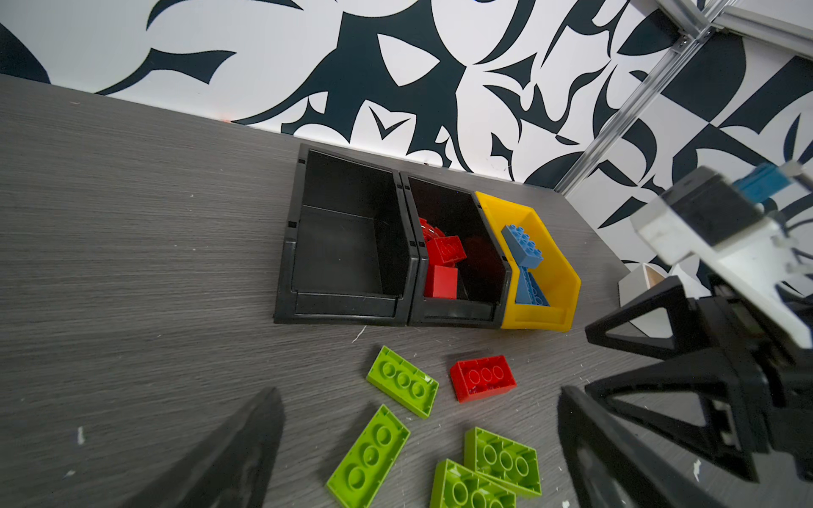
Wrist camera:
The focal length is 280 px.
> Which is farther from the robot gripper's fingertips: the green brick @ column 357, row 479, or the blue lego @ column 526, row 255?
the blue lego
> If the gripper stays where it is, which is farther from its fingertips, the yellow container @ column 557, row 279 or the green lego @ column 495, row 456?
the yellow container
